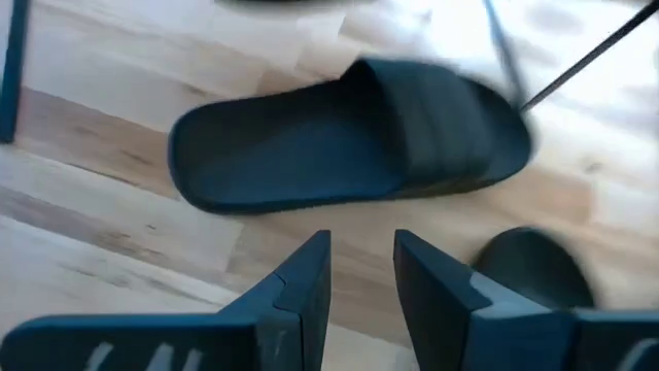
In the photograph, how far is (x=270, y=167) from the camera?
0.223 m

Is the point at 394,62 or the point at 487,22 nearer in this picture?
the point at 394,62

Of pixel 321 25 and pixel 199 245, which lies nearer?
pixel 199 245

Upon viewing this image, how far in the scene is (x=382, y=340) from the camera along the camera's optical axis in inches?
8.48

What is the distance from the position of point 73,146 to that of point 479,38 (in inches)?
13.37

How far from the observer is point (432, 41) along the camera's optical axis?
29.5cm

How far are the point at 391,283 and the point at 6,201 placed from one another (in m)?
0.259

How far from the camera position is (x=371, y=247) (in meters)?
0.233

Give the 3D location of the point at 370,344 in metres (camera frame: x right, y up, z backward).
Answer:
(0.022, -0.102, -0.214)

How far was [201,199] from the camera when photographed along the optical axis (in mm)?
215

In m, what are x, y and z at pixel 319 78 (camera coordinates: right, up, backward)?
(-0.013, 0.087, -0.271)

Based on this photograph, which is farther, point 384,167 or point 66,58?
point 66,58

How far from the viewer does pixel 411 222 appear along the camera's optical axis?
242 millimetres

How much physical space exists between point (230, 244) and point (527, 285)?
0.658 feet

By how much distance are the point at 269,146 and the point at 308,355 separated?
0.584 feet

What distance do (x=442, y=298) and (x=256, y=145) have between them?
0.596 ft

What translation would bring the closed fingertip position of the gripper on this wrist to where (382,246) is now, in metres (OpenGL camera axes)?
(0.023, -0.024, -0.125)

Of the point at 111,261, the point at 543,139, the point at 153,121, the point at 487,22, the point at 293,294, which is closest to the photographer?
the point at 293,294

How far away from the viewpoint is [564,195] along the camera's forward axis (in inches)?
10.34

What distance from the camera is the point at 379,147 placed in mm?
231

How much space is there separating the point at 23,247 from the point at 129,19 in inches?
7.35

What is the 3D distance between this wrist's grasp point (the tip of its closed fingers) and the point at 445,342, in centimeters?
4.4

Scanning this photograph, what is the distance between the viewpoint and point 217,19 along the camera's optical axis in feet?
0.909

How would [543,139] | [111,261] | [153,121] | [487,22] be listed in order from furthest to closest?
[487,22] → [543,139] → [153,121] → [111,261]

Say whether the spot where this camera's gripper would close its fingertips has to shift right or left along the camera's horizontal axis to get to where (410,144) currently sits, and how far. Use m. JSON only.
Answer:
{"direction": "right", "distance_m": 0.032}

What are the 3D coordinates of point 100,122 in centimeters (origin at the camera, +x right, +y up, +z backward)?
(-17.0, 4.6, -23.9)

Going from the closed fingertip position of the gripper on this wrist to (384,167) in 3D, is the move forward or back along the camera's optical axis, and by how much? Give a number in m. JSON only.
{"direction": "forward", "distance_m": 0.116}
